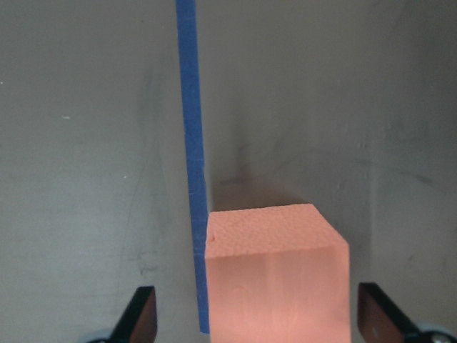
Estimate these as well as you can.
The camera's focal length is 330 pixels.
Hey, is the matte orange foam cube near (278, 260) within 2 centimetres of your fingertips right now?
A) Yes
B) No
B)
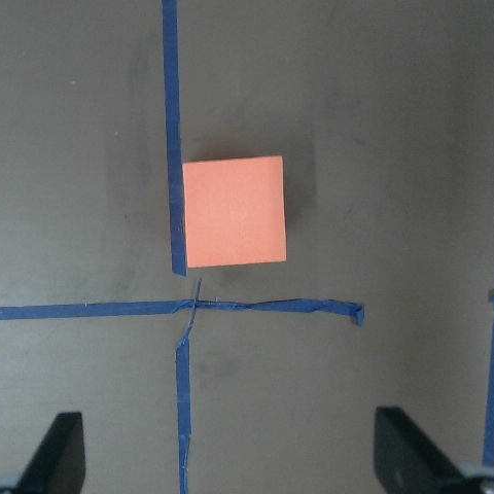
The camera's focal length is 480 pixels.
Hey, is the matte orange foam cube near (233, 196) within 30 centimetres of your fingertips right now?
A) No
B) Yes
B)
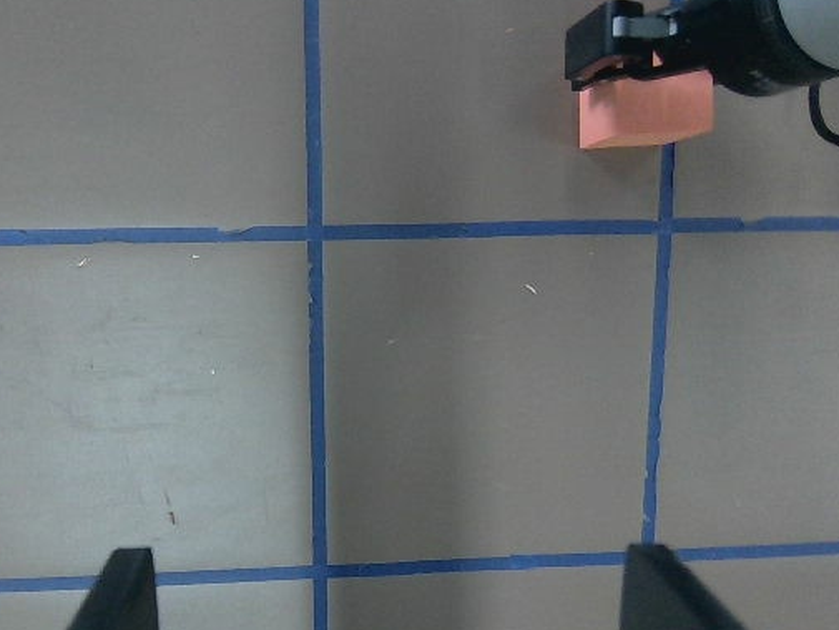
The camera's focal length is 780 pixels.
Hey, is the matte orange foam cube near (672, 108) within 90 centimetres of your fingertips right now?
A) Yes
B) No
A)
